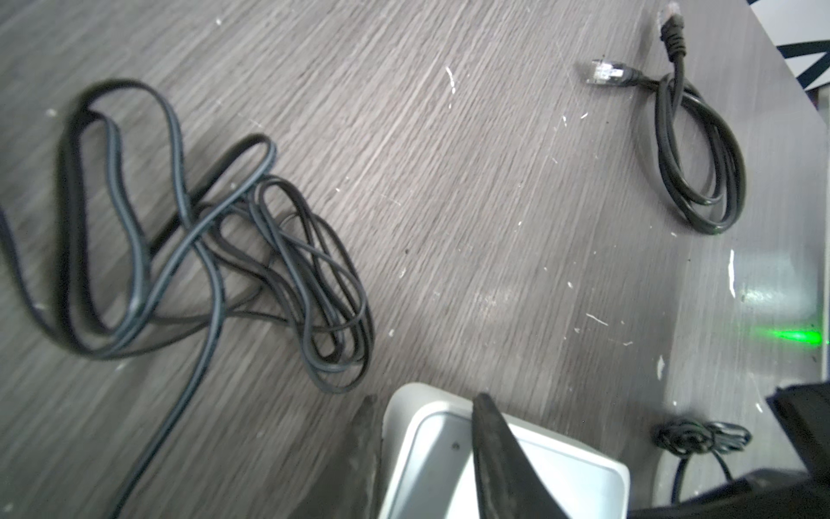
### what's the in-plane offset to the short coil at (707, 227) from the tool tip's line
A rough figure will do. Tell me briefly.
The move is 19 cm right and 1 cm up.

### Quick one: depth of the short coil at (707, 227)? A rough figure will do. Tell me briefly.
The depth is 20 cm.

